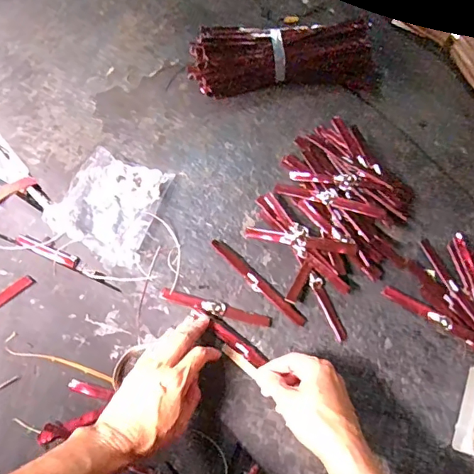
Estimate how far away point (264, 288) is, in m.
0.588
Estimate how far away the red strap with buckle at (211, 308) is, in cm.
57.4
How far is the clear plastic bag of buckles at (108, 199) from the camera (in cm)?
61.8
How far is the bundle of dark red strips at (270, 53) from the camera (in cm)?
67.3
